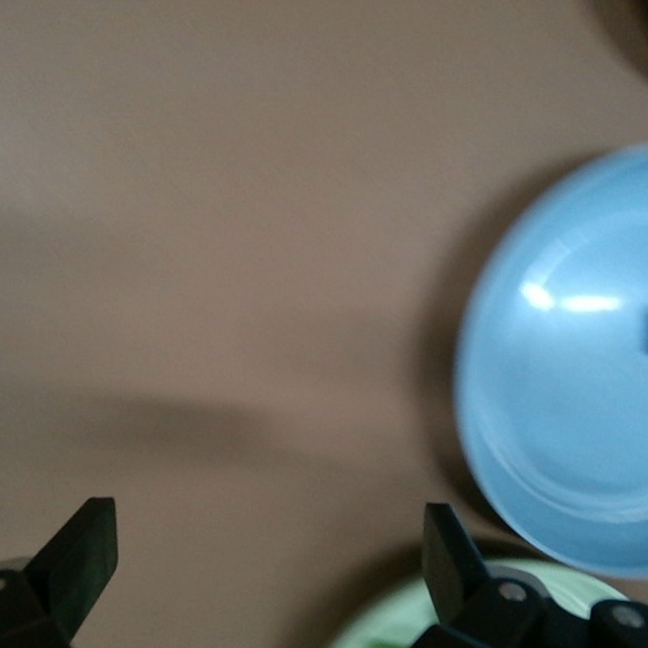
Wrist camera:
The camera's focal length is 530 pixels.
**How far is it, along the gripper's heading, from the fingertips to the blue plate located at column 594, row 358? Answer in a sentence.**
In the gripper's forward direction, the gap from the tips to the blue plate located at column 594, row 358 measures 0.09 meters.

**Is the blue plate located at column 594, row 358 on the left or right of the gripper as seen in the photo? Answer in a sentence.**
In this image, the blue plate located at column 594, row 358 sits on the gripper's right.

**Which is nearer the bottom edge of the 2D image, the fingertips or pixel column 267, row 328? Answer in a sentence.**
The fingertips are closer to the bottom edge than pixel column 267, row 328.

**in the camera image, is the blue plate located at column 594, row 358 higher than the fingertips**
Yes.

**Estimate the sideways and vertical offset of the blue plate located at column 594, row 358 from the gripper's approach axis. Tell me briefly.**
Move 0.15 meters right and 0.04 meters up.

